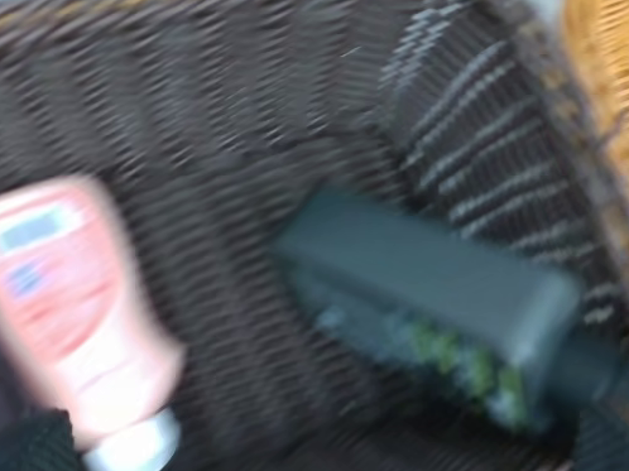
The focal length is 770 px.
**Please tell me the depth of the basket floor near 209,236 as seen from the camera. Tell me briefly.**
Around 37.4cm.

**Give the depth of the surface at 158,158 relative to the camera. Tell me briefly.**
Maybe 36.4cm.

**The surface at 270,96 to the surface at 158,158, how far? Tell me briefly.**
Best guess: 6.1cm.

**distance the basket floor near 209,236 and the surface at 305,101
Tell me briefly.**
About 8.1cm, straight-line.

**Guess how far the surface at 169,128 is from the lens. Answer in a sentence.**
Its depth is about 35.1cm.

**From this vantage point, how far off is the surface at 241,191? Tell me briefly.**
Maybe 38.2cm.

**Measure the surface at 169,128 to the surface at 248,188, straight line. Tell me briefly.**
About 5.3cm apart.

